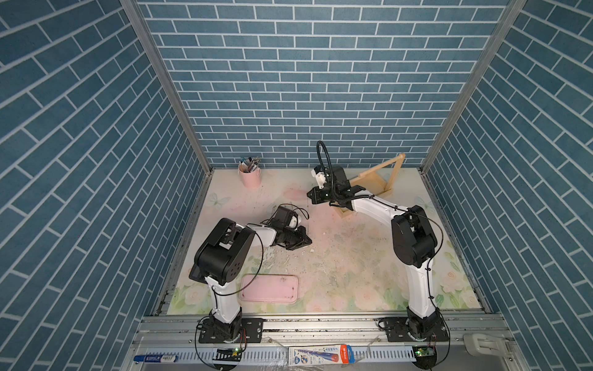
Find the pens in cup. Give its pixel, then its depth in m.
(251, 164), 1.023 m
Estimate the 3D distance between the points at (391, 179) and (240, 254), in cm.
77.7
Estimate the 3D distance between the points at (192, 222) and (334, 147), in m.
0.778
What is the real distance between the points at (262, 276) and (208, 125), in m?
0.722
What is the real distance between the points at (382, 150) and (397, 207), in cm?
64.7
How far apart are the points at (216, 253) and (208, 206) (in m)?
0.634
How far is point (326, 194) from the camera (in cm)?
84.6
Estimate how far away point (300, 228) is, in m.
0.883
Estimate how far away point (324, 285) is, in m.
0.852
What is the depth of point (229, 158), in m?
1.214
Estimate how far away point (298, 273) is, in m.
0.879
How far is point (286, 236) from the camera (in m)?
0.834
